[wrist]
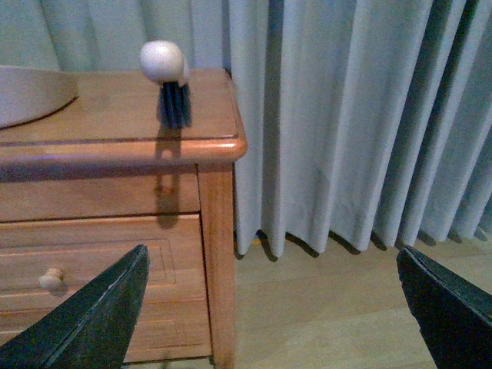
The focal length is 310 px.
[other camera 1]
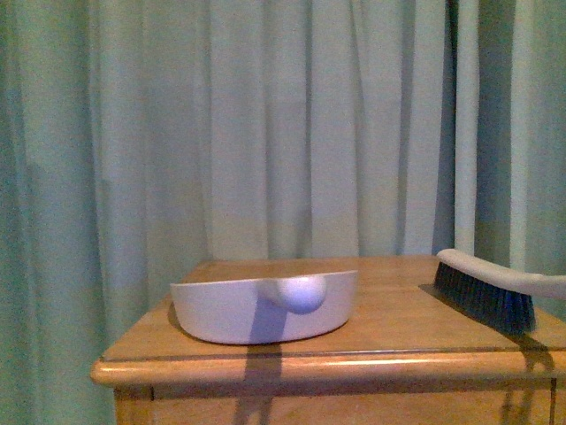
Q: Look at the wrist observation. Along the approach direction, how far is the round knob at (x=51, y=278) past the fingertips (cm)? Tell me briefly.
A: 20.3 centimetres or so.
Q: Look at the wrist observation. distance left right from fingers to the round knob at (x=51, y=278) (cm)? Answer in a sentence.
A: My estimate is 25.8 centimetres to the left.
